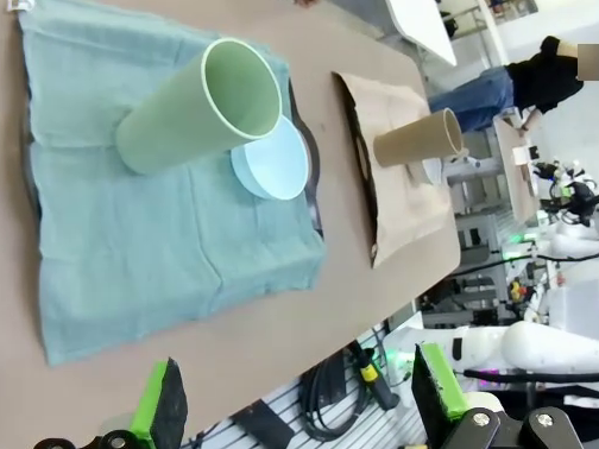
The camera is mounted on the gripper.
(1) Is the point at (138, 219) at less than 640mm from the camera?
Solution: Yep.
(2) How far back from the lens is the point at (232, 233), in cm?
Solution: I'd estimate 50.1cm.
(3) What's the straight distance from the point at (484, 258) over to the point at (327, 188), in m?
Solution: About 2.317m, straight-line.
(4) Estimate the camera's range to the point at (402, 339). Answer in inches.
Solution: It's about 42.8in away.
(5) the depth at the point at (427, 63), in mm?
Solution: Estimated at 4062mm.
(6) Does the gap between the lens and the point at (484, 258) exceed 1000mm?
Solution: Yep.
